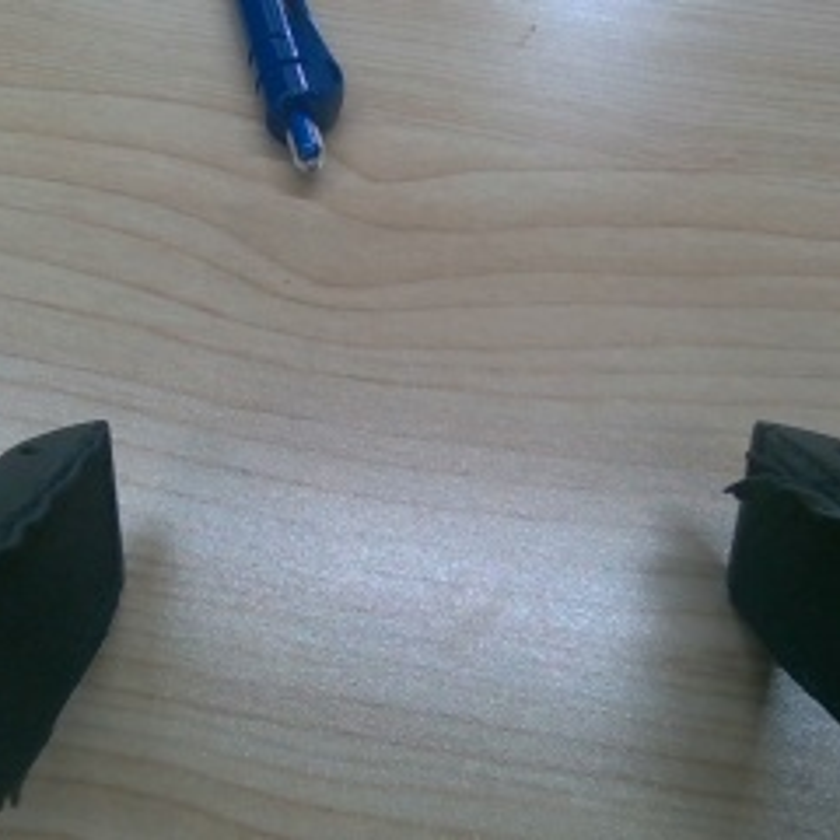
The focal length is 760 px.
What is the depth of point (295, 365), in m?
0.119
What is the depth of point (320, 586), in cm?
10.3
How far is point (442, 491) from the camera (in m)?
0.109
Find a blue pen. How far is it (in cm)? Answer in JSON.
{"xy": [302, 78], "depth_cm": 13.7}
